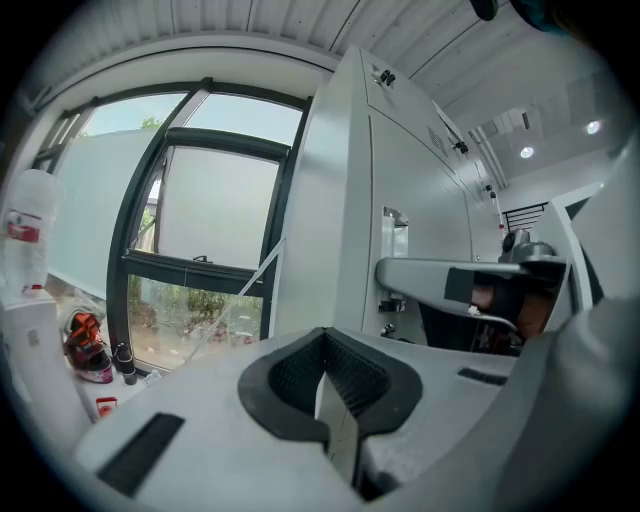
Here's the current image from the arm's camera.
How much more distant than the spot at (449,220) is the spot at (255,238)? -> 27.0 in
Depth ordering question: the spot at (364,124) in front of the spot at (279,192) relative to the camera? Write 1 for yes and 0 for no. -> 1
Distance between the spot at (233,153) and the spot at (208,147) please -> 7.1 in
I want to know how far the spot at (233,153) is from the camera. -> 31.9 in
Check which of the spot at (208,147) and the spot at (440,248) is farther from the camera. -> The spot at (208,147)
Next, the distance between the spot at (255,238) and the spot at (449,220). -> 36.6 in
